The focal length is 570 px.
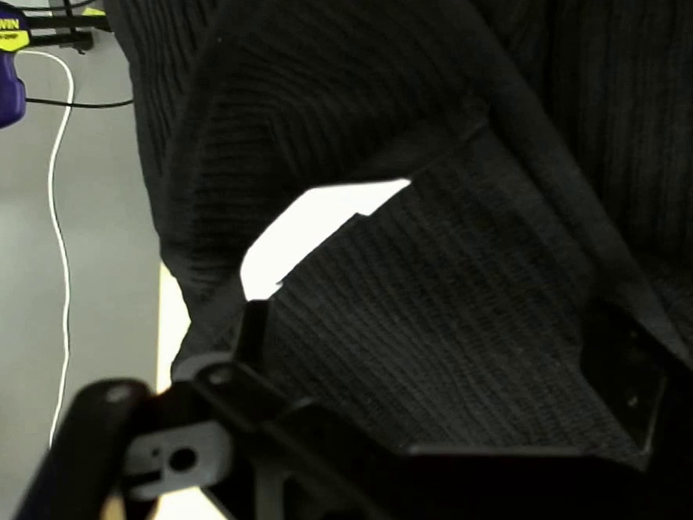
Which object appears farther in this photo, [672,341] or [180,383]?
[672,341]

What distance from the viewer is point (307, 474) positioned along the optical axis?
0.08 metres

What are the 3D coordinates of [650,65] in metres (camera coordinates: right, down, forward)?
(0.082, -0.053, 0.159)

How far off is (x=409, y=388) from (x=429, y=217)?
2.58 inches

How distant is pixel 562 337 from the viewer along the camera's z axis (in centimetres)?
18.4

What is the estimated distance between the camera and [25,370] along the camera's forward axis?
239.8 centimetres

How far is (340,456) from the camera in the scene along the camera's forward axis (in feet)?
0.28

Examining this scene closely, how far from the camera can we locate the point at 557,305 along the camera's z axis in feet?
0.60

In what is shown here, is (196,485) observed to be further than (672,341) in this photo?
No

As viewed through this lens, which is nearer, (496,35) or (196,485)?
(196,485)

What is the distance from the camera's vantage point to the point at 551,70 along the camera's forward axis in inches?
6.68

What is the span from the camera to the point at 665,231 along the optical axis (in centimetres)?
17.3

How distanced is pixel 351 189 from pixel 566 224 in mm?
68

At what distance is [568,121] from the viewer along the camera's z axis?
17.3 centimetres

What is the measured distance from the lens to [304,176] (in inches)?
8.48

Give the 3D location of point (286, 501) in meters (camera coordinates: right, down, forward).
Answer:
(-0.010, 0.042, 0.098)

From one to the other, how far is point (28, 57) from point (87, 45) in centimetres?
26.2

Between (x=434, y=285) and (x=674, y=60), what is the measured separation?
9.3 cm

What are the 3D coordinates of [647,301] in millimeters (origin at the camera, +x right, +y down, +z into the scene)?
(87, 12, 170)

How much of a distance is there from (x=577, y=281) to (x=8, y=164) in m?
2.16

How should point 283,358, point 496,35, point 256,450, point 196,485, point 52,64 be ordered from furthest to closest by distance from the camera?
point 52,64 > point 283,358 > point 496,35 > point 196,485 > point 256,450

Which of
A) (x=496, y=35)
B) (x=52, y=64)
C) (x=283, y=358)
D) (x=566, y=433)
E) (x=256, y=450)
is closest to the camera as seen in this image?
(x=256, y=450)

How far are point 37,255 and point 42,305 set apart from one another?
0.730 feet
